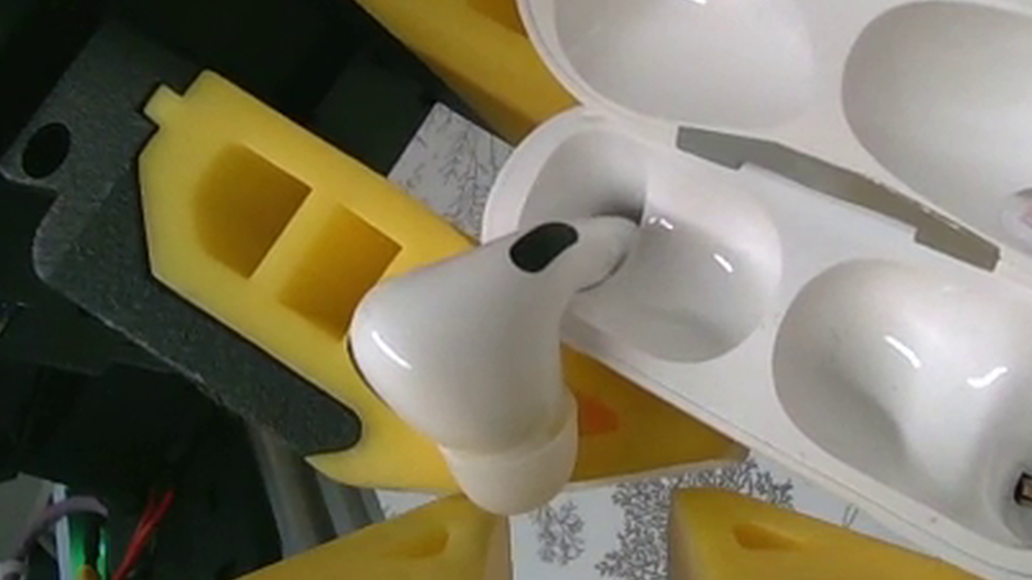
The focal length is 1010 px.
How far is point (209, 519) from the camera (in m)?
0.39
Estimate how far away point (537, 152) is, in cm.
9.9
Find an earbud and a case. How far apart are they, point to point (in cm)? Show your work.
Earbud: at (453, 340), depth: about 7.9 cm
Case: at (938, 168), depth: about 7.5 cm
Offset in the image plane: about 3.9 cm
Depth offset = 7.9 - 7.5 = 0.4 cm
Total distance = sqrt(offset in the image plane^2 + depth offset^2) = sqrt(3.9^2 + 0.4^2) = 3.9 cm
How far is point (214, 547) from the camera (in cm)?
37.7
